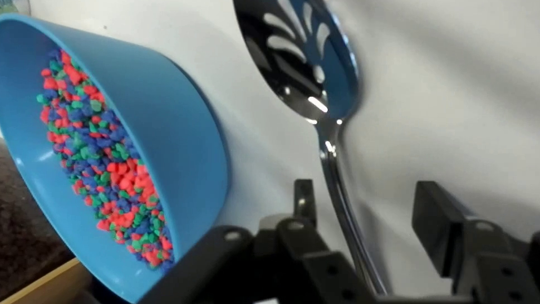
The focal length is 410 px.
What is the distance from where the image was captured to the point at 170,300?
91mm

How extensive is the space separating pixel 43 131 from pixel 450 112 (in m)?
0.265

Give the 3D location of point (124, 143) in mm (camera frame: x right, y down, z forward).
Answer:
(-83, -4, 239)

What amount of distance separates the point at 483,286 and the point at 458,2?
0.091m

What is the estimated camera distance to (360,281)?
3.59 inches

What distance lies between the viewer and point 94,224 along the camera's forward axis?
29.8cm

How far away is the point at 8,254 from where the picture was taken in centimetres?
39.4

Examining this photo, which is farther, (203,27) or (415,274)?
(203,27)

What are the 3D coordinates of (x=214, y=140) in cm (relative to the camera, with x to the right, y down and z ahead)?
(-3.0, -0.6, 22.5)

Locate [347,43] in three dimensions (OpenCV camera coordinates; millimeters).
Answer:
(30, -42, 159)

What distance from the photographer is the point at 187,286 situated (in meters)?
0.096

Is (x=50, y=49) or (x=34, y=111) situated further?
(x=34, y=111)

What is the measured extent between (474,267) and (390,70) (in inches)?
3.26

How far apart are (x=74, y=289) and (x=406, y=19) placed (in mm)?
467

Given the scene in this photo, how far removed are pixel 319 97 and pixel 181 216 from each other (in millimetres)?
82

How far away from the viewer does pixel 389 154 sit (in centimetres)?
17.1

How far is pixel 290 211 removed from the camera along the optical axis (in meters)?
0.228

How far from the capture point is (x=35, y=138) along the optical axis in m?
0.290

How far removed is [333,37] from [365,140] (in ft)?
0.152

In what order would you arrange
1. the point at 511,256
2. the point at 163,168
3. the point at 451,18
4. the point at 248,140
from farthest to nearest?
the point at 248,140, the point at 163,168, the point at 451,18, the point at 511,256

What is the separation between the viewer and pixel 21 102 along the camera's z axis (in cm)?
27.4

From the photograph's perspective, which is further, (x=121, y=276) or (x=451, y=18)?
(x=121, y=276)

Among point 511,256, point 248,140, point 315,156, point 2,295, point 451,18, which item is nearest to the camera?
point 511,256
